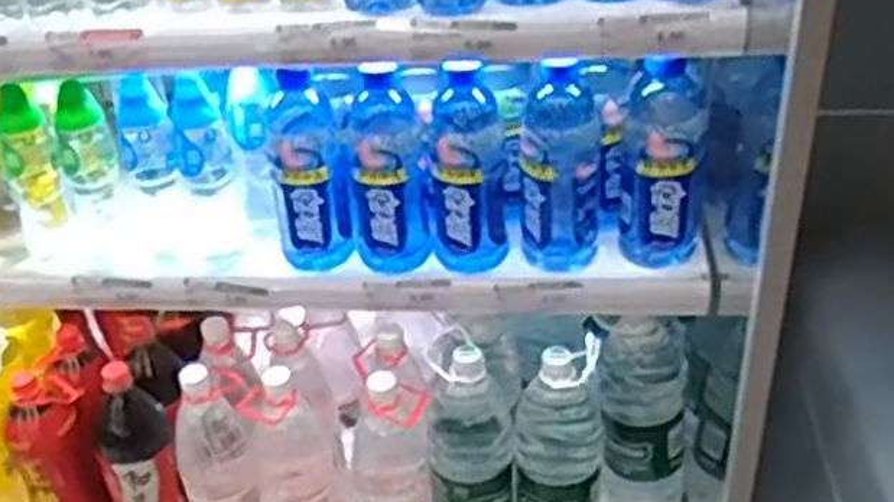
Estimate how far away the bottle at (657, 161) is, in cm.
111.2
